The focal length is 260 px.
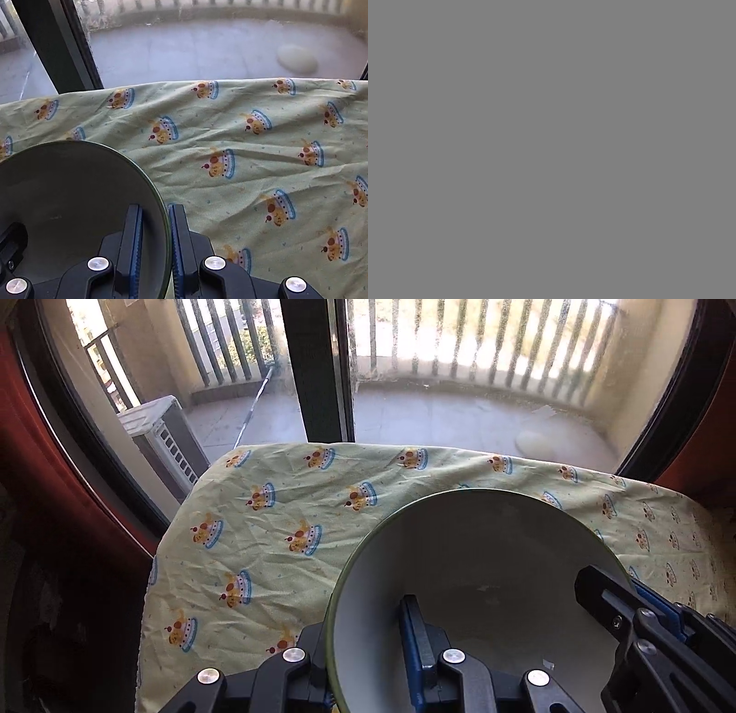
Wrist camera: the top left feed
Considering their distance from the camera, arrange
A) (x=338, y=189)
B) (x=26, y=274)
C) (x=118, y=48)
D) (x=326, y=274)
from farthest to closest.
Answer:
(x=118, y=48) > (x=338, y=189) > (x=326, y=274) > (x=26, y=274)

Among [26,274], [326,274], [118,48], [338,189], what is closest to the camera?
[26,274]

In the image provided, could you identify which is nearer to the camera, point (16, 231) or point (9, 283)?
point (9, 283)

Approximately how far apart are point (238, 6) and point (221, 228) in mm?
435

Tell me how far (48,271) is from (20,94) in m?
1.67

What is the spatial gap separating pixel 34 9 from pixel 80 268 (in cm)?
45.3

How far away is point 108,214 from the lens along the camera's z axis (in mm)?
140

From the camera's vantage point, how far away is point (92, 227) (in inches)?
5.61

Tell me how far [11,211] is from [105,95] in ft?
0.82

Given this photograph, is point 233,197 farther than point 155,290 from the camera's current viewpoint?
Yes

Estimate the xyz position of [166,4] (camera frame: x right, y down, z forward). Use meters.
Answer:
(-0.028, -0.288, 0.464)

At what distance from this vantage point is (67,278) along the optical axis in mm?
69

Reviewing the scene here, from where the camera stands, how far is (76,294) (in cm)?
6.2

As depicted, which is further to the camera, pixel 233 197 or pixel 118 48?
pixel 118 48

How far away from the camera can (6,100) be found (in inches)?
55.17

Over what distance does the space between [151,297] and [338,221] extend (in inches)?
9.71

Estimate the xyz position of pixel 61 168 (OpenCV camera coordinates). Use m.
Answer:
(-0.071, 0.011, 0.142)

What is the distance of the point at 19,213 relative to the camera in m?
0.14

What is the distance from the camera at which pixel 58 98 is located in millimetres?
361

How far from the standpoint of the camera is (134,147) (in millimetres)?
309

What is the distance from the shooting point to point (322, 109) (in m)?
0.33

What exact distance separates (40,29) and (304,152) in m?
0.47

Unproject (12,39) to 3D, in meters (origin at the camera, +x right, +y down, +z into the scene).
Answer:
(-1.471, -0.975, 1.786)
